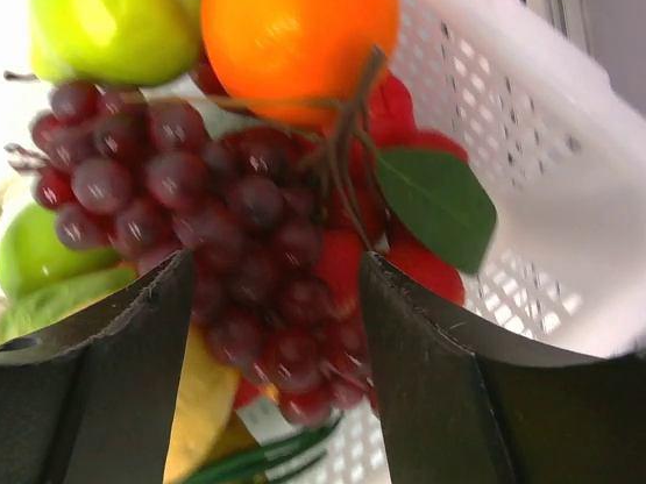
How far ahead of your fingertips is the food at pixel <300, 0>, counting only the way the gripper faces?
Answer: about 6.0 cm
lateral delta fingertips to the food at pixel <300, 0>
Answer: right by 0.8 cm
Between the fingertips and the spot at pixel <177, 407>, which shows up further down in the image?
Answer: the spot at pixel <177, 407>
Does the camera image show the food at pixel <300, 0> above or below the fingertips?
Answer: above
